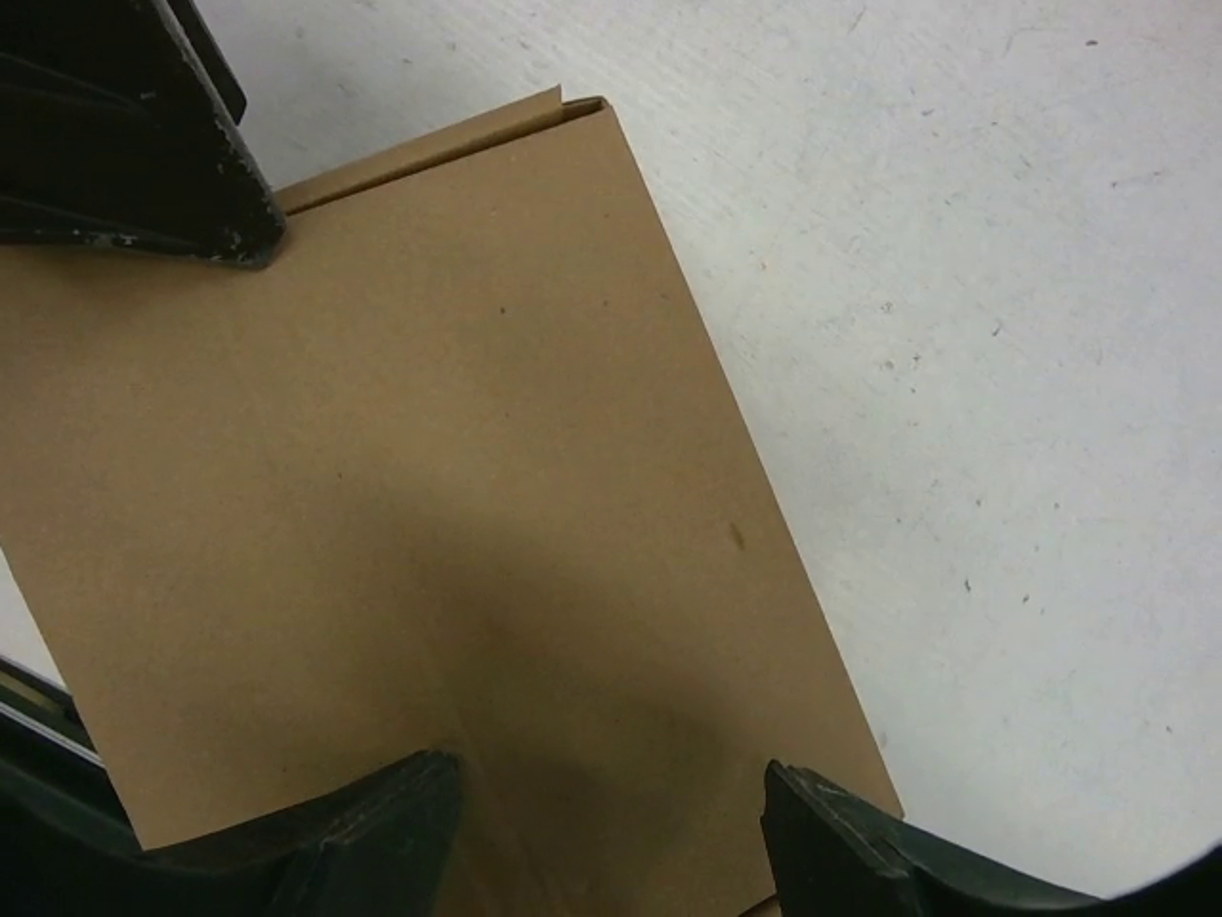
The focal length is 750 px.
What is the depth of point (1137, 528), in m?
0.237
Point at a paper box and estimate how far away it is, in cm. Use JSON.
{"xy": [388, 495], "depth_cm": 14.6}
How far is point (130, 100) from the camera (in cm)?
10.7
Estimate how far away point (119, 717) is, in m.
0.141
